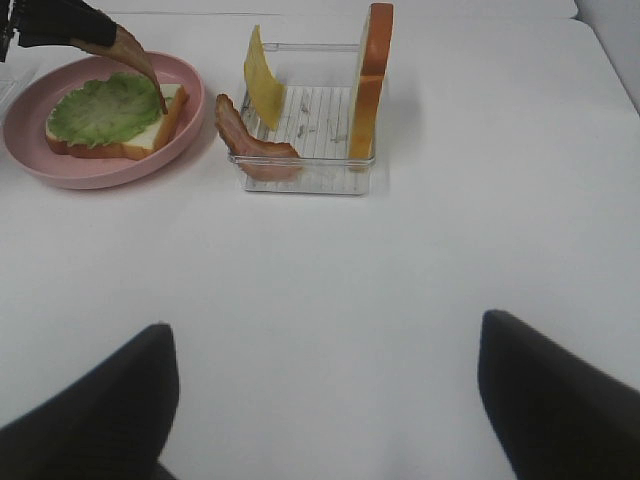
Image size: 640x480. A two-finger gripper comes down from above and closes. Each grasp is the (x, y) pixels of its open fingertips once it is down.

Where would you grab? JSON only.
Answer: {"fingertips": [[273, 200], [294, 143]]}

